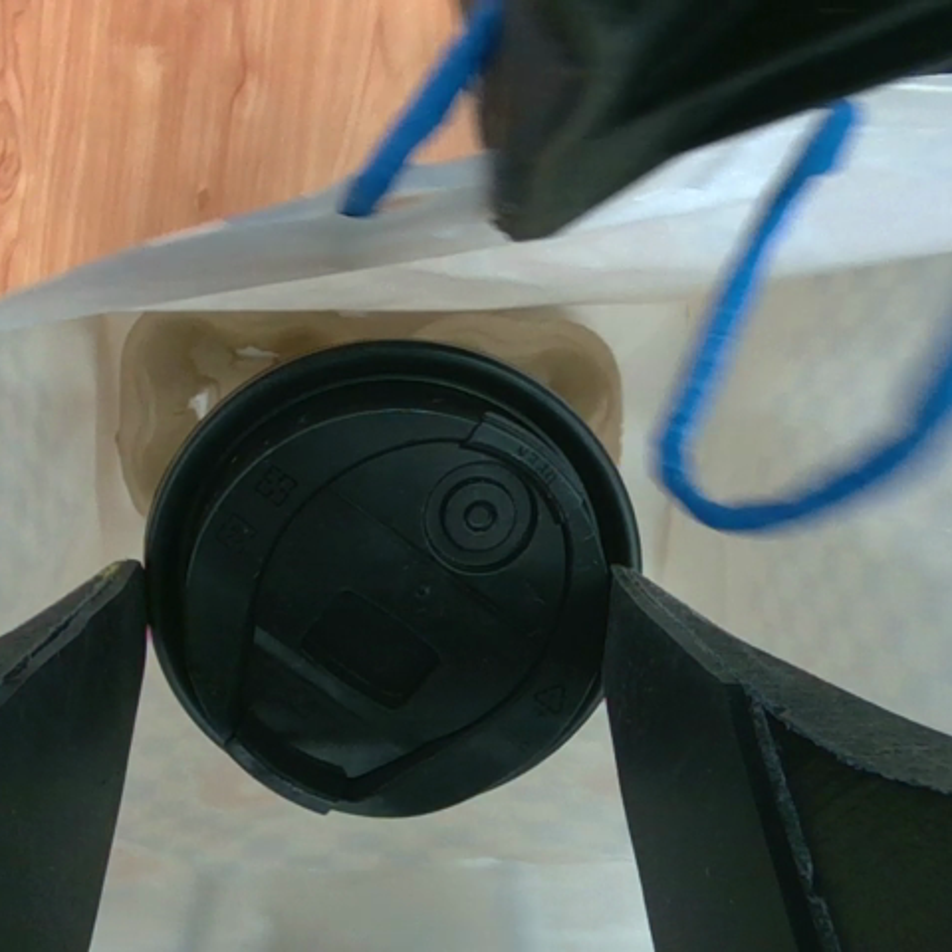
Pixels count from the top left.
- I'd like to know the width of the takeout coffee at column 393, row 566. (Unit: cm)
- Around 8.1 centimetres, I'd say.
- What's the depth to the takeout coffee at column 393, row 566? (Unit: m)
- That's 0.137 metres.
